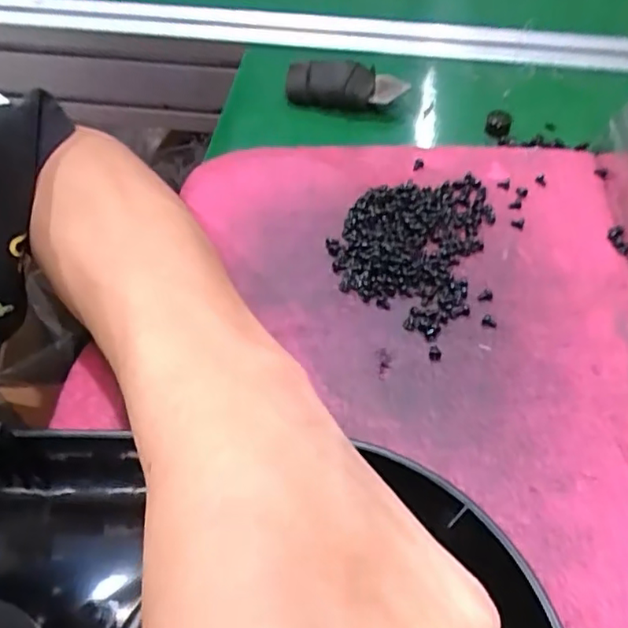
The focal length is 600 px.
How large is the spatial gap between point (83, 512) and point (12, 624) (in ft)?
0.120

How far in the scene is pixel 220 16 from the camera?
44.0cm

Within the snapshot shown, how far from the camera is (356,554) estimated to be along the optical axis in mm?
128

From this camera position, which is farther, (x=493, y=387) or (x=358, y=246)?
(x=358, y=246)

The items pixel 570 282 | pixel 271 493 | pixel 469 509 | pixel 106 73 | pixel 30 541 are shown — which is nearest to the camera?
pixel 271 493

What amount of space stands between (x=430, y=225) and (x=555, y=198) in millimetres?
70

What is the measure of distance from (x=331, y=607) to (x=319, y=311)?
162mm

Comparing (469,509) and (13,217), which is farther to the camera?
(13,217)

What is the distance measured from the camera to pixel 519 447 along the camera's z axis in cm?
23.1

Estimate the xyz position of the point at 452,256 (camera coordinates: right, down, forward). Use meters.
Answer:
(0.066, -0.027, 0.283)

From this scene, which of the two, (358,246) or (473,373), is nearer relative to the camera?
(473,373)

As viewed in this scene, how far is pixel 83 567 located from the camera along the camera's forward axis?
0.197 metres

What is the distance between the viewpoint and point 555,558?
0.681 ft

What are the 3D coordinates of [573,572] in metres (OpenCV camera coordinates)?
(0.089, 0.088, 0.204)

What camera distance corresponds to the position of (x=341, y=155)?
0.329 metres

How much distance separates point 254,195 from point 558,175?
0.162m

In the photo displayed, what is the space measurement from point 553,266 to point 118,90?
14.09 inches

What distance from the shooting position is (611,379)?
247mm

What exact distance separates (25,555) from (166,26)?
36.3 centimetres

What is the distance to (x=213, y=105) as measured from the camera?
46.2 cm

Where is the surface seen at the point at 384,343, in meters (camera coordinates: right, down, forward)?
(0.030, 0.013, 0.259)

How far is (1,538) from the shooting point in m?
0.199

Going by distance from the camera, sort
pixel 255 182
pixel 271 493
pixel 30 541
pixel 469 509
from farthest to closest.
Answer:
pixel 255 182, pixel 30 541, pixel 469 509, pixel 271 493
